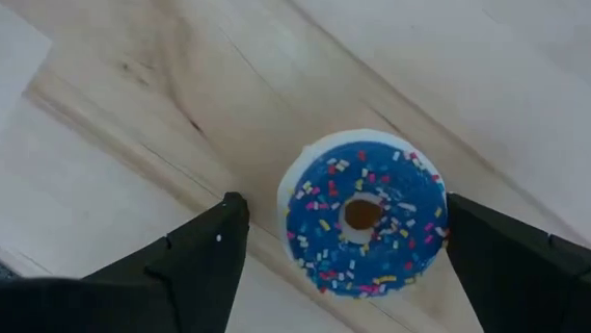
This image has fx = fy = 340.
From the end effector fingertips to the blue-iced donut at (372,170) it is 25 mm.
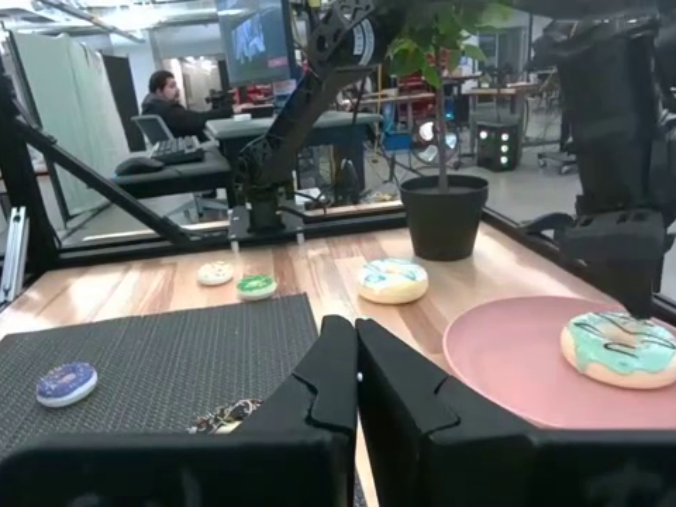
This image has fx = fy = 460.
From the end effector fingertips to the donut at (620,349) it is 325 mm.
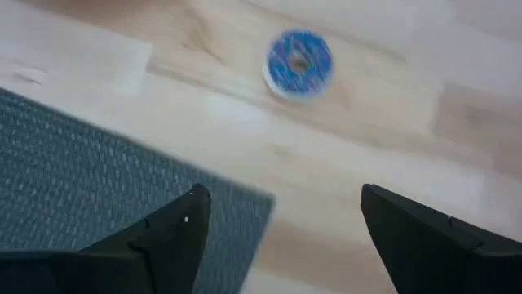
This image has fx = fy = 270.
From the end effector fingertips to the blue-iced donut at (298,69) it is 104 mm.
